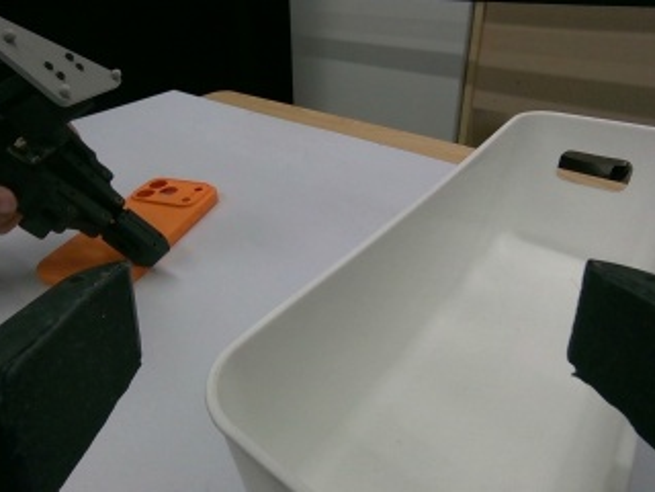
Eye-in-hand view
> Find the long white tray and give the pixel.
x=391, y=224
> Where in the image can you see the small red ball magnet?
Not in the image.
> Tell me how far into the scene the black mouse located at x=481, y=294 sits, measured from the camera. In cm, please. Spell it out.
Not in frame.
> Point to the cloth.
No cloth visible.
